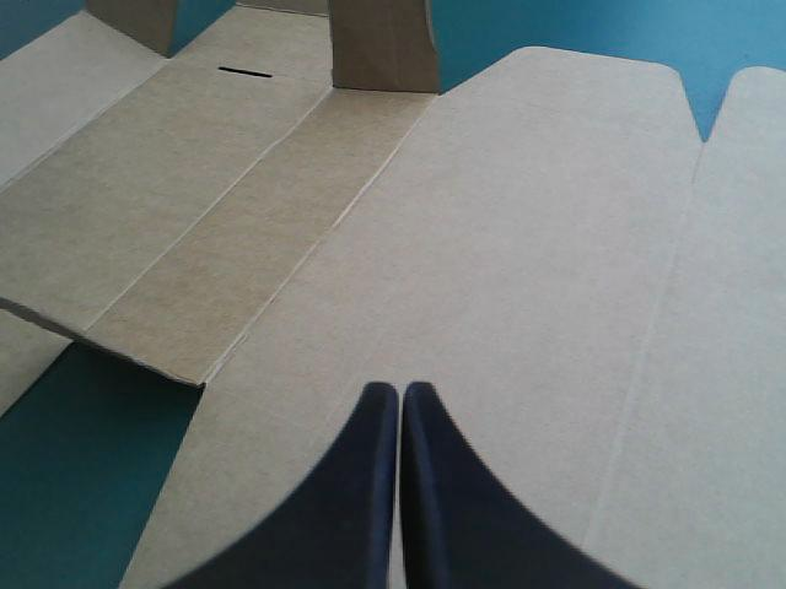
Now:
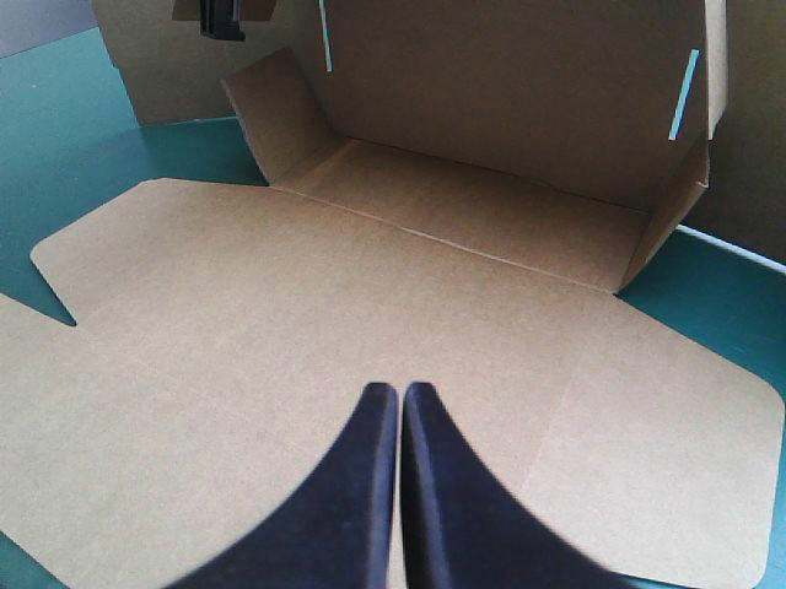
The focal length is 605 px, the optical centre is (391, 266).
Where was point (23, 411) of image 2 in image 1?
out of view
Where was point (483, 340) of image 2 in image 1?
[416, 291]
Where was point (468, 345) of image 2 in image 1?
[401, 299]
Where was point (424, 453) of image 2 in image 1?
on the gripper
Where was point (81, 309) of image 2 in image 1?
out of view
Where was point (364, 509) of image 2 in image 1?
on the gripper
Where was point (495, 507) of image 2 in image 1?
on the gripper
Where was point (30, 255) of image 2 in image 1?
out of view
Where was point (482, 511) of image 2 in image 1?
on the gripper
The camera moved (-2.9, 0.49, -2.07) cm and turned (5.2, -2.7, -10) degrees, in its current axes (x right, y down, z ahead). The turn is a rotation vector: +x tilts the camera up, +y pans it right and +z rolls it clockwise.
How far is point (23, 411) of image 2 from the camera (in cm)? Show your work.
In image 1: out of view, so can't triangulate
Estimated depth ≈ 31.9 cm
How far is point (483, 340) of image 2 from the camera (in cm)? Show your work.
In image 1: (416, 291)
Lens distortion: small
With the camera's turn undone = (416, 291) rotated by (-5.2, 2.7, 10) degrees = (435, 353)
Parallax in x = 435 − 483 = -48 px
Pixels from centre = 435 − 391 = 44 px
Depth = (focal length × move right − pixels from centre × move ahead) / parallax = (605 × (-2.9) − 44 × (-2.07)) / (-48) = (-1754.5 − (-91.08)) / (-48) = -1663.42 / (-48) = 34.7 cm
